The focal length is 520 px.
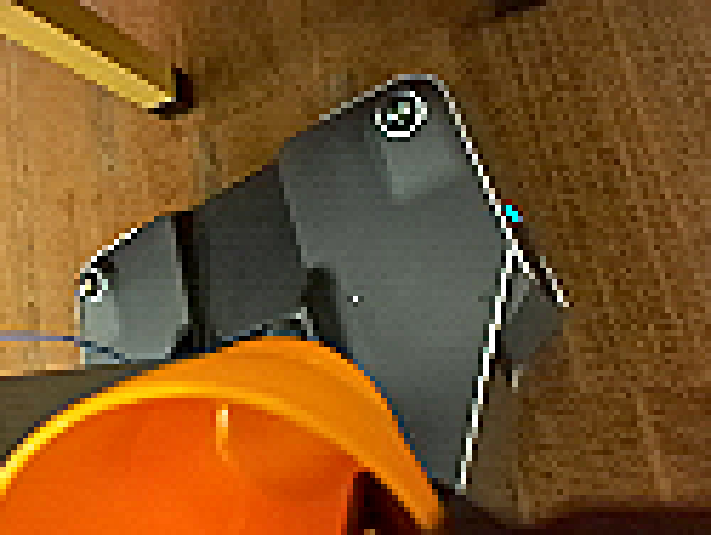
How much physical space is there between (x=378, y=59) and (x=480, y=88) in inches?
7.61

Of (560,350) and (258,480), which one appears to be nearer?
(258,480)

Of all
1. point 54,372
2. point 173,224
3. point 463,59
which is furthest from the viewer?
point 463,59

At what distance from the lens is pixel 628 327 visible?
730 millimetres

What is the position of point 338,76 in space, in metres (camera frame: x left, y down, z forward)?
(0.032, -0.349, 0.937)

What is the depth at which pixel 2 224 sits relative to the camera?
1312mm

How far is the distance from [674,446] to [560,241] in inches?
11.95

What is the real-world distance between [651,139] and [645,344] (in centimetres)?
28.1

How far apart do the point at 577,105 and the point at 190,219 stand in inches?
23.36

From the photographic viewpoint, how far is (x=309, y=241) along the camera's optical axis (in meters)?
0.612

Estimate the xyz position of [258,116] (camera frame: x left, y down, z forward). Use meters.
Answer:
(0.191, -0.298, 1.001)

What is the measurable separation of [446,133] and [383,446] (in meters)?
0.488

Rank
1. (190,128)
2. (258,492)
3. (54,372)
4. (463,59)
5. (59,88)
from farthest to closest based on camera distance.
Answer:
1. (59,88)
2. (190,128)
3. (463,59)
4. (54,372)
5. (258,492)

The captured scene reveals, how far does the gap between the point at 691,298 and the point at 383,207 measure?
17.29 inches

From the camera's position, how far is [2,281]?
1296 millimetres

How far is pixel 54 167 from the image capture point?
1.242 m

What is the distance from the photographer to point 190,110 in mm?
1073

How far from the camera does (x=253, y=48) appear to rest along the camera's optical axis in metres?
1.018

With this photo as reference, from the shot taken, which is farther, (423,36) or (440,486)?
(423,36)

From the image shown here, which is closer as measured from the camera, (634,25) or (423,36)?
(634,25)

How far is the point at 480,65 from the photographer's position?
2.737 ft

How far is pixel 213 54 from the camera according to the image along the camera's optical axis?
1.058 metres

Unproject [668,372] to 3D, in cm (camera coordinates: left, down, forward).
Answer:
(-41.0, 13.9, 70.9)
